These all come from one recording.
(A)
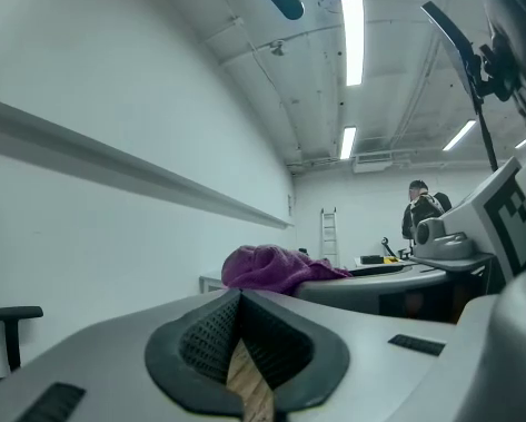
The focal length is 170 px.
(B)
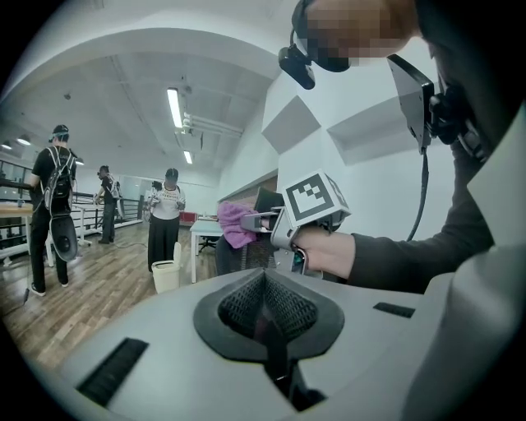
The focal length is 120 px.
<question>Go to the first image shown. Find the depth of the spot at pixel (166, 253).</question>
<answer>About 1.07 metres from the camera.</answer>
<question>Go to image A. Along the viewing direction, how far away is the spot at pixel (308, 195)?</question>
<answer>Maybe 4.82 metres.</answer>
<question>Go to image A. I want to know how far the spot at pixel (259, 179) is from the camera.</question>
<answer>Somewhere near 2.44 metres.</answer>
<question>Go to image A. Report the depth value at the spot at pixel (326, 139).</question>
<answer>3.68 metres, roughly.</answer>
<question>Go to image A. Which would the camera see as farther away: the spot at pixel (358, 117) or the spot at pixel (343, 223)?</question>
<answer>The spot at pixel (343, 223) is further.</answer>
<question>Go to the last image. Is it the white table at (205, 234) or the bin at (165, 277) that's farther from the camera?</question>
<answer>The white table, by depth.</answer>
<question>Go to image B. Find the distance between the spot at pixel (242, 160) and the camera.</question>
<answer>2.26 metres from the camera.</answer>
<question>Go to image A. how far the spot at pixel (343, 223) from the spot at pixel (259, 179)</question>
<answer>Roughly 3.09 metres.</answer>
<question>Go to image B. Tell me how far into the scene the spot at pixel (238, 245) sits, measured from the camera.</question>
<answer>Somewhere near 0.24 metres.</answer>
